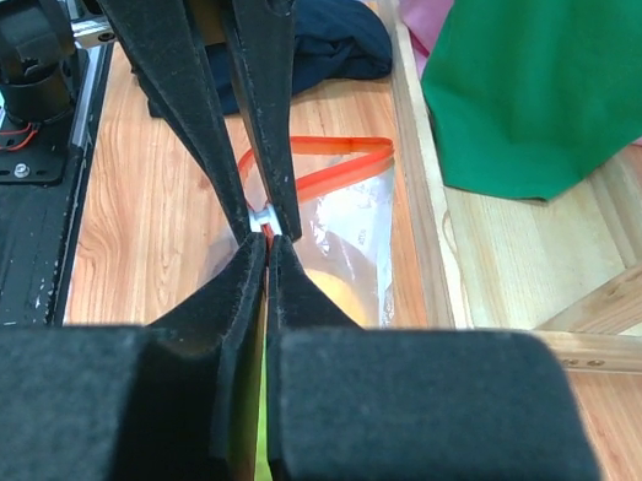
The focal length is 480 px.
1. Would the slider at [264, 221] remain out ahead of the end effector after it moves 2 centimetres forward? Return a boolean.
False
